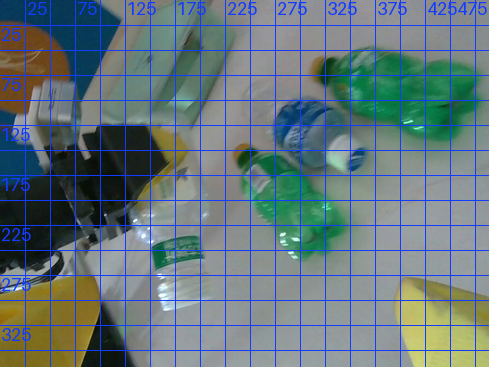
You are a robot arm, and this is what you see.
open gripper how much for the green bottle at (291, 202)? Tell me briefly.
Roughly 0.057m.
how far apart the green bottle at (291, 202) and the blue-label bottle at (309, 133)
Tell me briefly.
Best guess: 0.068m.
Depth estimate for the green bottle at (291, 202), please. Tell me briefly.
I'd estimate 0.265m.
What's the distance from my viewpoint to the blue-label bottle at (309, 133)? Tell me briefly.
The blue-label bottle at (309, 133) sits about 0.279m away.
